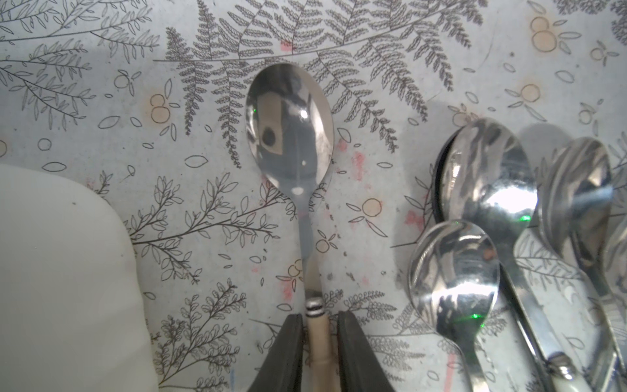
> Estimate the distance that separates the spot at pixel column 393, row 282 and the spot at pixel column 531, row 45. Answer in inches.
4.7 in
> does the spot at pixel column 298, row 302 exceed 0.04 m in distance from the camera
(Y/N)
Y
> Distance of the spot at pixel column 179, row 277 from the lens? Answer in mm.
100 mm
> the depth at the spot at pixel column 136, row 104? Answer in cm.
10.3 cm
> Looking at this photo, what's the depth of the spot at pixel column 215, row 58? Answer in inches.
4.1 in
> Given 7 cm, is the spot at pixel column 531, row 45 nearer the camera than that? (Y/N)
N
